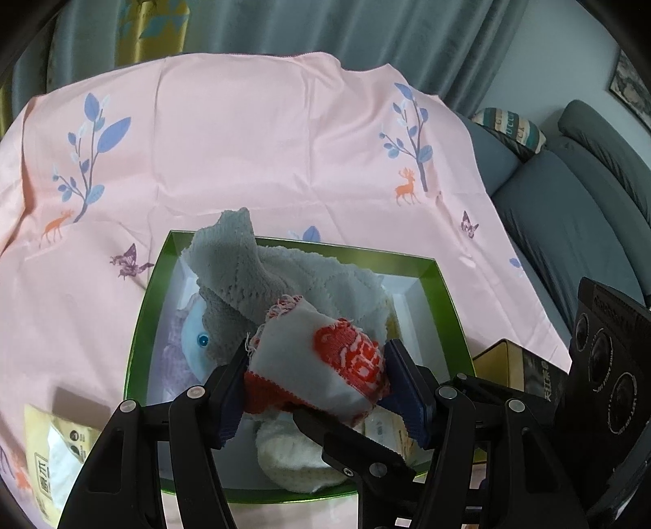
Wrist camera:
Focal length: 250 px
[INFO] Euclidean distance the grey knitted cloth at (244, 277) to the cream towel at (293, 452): 11 cm
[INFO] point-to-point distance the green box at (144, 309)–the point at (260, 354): 11 cm
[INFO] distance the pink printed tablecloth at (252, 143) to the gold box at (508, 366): 42 cm
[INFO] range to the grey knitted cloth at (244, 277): 10 cm
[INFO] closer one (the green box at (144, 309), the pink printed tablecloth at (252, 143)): the green box
